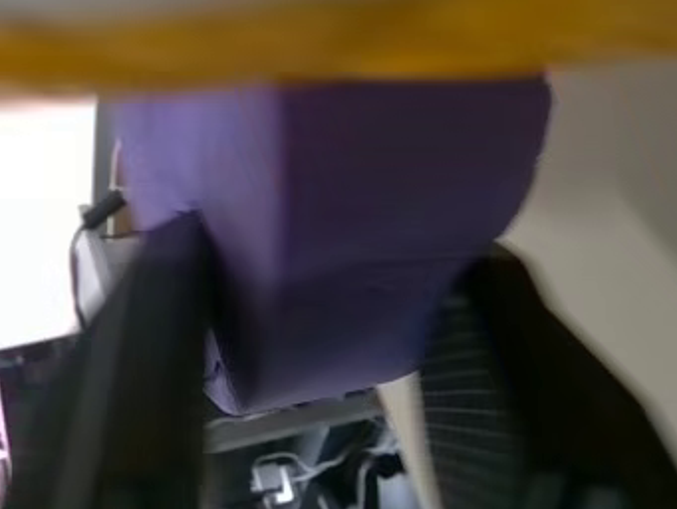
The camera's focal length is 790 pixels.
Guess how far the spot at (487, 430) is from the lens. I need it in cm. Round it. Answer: 8cm
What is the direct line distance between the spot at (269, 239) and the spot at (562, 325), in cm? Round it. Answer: 3cm
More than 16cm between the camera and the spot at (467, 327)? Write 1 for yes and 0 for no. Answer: 0
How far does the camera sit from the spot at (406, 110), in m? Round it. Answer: 0.07m
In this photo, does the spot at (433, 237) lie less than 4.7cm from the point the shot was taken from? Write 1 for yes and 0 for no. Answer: 0
